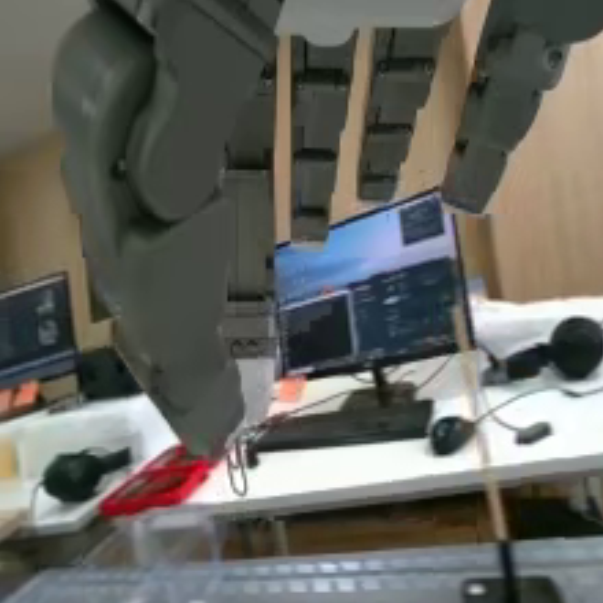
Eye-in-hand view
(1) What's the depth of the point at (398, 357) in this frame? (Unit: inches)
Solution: 39.0 in
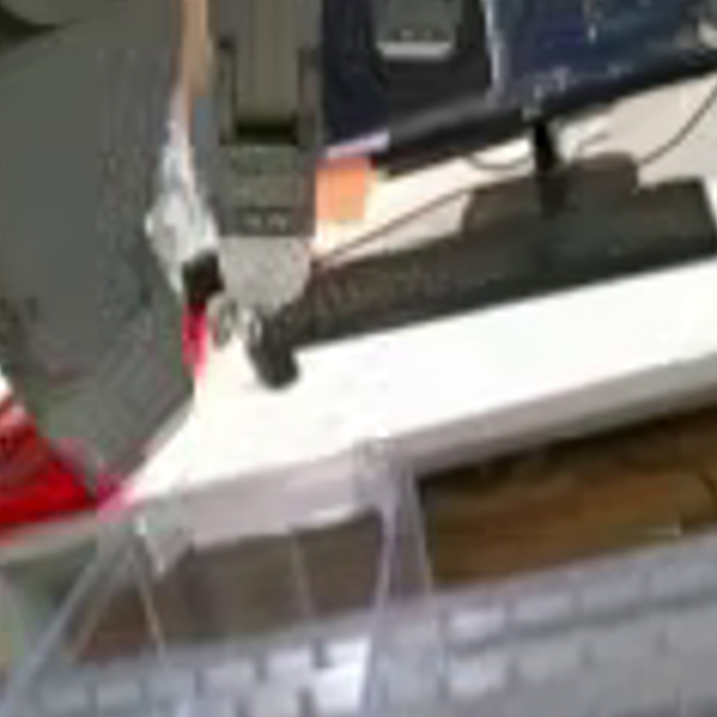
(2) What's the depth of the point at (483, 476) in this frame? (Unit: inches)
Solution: 80.3 in
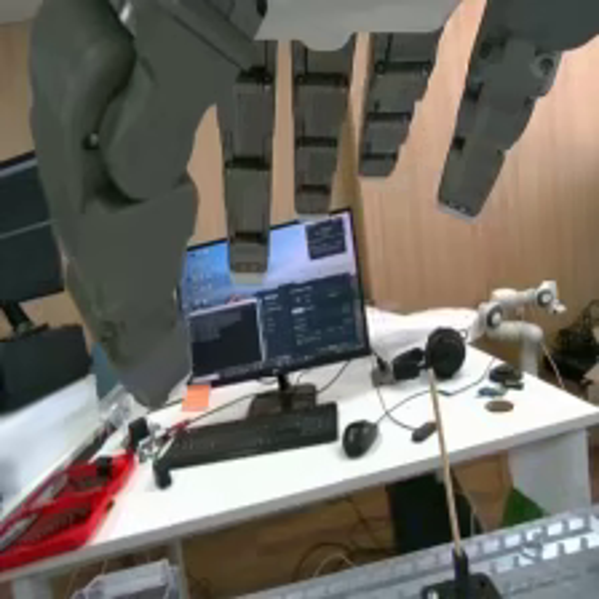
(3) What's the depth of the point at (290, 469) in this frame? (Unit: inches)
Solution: 30.2 in
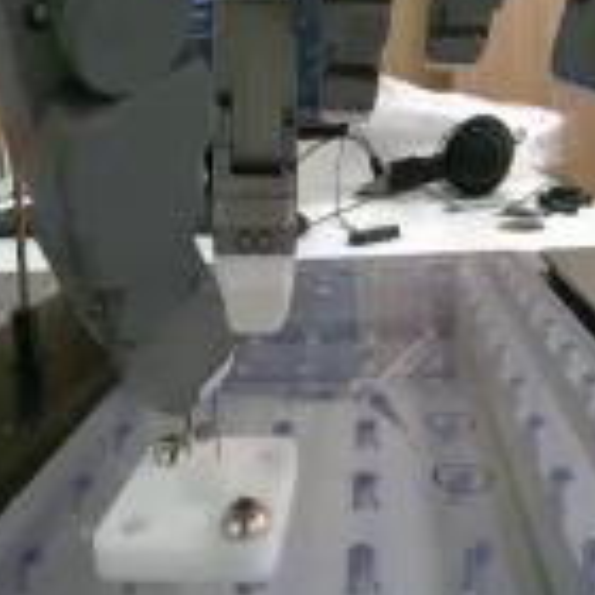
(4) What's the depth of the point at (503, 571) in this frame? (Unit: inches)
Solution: 4.7 in
